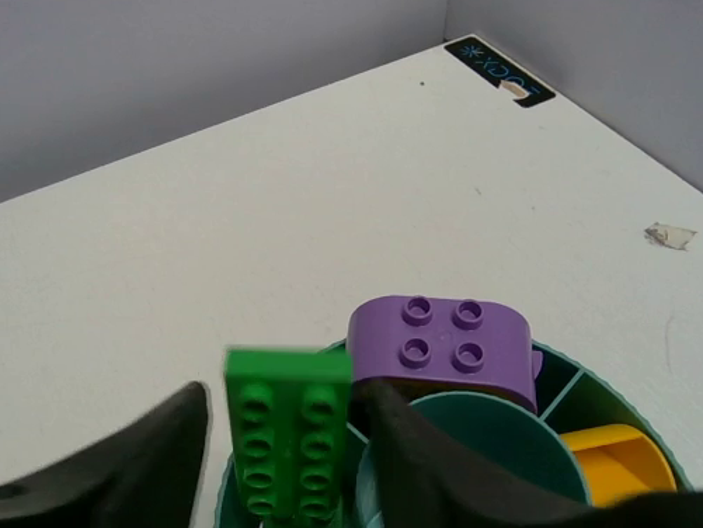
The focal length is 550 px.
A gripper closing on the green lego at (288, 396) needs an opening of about 2.8 cm.
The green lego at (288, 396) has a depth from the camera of 13.1 cm.
